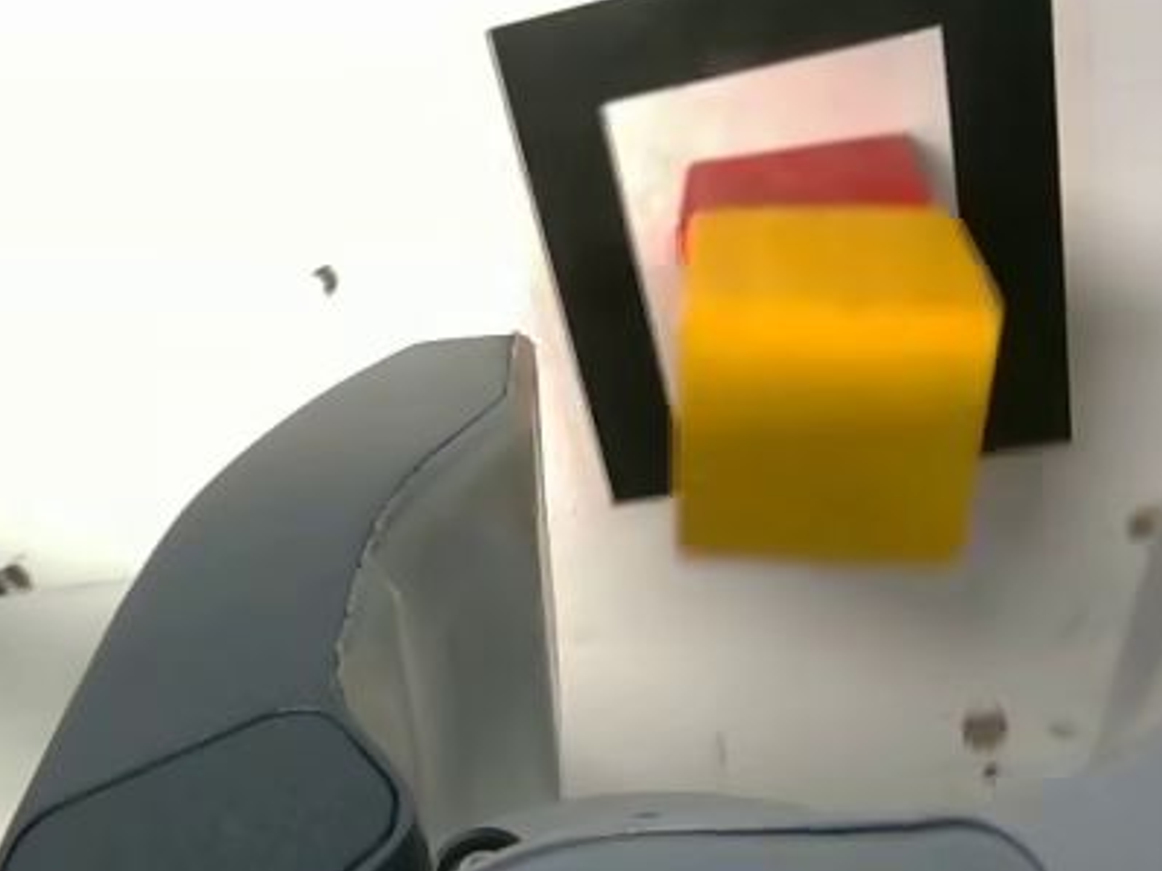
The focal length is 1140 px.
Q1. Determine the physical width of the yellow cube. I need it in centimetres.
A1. It's about 4.0 cm across.

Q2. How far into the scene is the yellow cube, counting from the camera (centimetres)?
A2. 14.6 cm, roughly.

